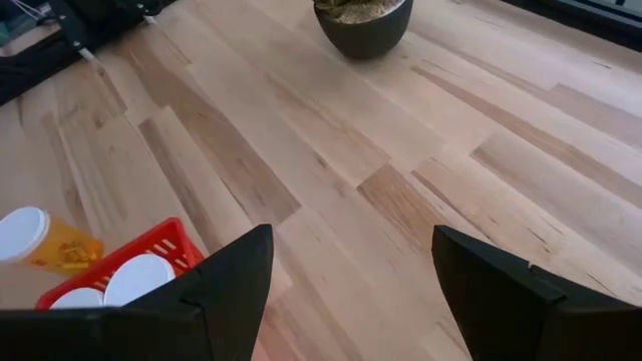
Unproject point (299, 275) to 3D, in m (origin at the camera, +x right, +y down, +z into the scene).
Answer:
(-0.022, 0.074, 0.255)

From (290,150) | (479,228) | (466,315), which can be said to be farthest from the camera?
(290,150)

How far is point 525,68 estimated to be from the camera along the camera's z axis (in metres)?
0.309

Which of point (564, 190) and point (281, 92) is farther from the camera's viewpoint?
point (281, 92)

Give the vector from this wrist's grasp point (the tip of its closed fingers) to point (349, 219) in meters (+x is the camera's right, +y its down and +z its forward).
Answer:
(0.008, 0.013, 0.160)

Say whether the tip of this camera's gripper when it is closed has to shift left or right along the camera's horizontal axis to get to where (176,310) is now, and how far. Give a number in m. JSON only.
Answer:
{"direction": "left", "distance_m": 0.037}

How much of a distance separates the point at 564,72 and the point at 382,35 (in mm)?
171

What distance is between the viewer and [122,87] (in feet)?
1.421

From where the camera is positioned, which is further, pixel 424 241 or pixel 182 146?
pixel 182 146

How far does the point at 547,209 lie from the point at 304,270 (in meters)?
0.189

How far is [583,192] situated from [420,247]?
12.7cm

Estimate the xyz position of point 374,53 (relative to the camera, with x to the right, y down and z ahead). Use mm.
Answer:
(50, -134, 344)

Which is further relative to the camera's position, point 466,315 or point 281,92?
point 281,92

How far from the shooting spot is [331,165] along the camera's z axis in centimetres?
30.0

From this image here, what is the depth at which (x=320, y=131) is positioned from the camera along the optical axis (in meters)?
0.322

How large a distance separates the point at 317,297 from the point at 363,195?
9.1 cm

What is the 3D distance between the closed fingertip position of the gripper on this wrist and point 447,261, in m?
0.029

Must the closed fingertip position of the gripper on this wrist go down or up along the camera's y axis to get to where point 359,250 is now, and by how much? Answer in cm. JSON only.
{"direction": "down", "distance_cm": 3.6}

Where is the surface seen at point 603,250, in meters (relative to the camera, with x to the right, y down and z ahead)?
(0.187, 0.047, 0.218)

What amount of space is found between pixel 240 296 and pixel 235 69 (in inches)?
14.85

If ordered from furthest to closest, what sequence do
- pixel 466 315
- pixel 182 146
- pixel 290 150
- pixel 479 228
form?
pixel 182 146 → pixel 290 150 → pixel 479 228 → pixel 466 315

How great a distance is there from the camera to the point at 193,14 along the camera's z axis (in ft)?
1.611

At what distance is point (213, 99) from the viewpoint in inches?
15.00

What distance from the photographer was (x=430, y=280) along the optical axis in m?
0.232

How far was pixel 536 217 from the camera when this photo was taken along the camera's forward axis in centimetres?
23.9

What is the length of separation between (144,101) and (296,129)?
8.61 inches

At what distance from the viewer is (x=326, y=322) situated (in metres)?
0.232
